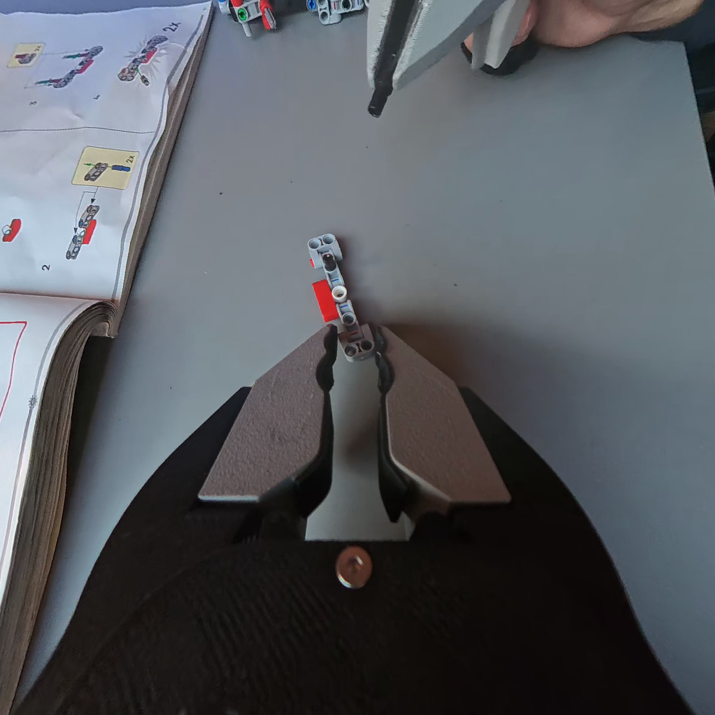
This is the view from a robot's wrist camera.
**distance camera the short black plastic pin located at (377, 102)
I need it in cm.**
around 9.7 cm

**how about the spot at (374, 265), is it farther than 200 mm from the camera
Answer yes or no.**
no

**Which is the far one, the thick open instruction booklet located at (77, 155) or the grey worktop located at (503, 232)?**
the thick open instruction booklet

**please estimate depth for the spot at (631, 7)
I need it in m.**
around 0.148 m

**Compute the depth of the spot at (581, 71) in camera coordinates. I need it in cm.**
around 18.0 cm

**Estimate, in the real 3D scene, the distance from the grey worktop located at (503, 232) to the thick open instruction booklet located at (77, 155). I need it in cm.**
around 27.2 cm

